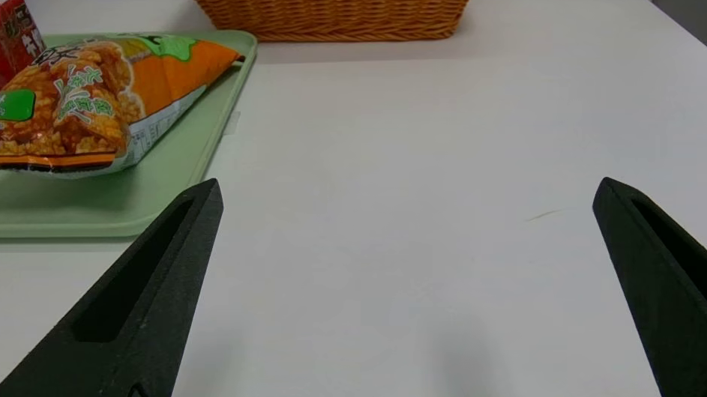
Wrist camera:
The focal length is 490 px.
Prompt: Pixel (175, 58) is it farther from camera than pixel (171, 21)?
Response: Nope

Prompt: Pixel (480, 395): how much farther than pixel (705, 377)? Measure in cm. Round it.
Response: 11 cm

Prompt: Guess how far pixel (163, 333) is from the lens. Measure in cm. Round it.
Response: 8 cm

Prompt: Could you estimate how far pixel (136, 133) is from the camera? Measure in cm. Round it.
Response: 29 cm

